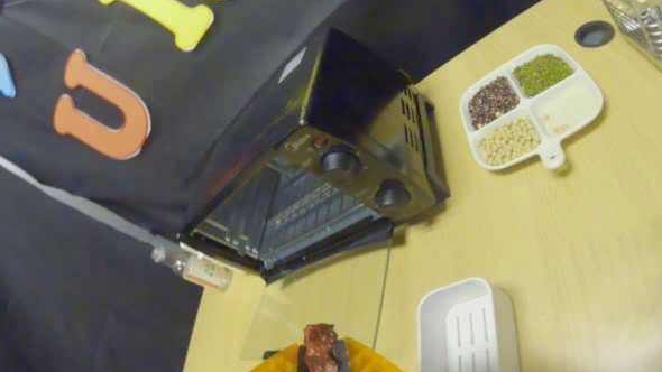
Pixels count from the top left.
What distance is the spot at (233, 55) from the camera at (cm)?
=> 65.8
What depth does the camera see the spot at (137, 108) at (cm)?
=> 76.7
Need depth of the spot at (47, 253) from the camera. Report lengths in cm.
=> 89.1
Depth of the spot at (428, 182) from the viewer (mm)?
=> 377
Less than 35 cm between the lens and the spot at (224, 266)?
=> No.
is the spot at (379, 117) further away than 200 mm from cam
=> Yes.
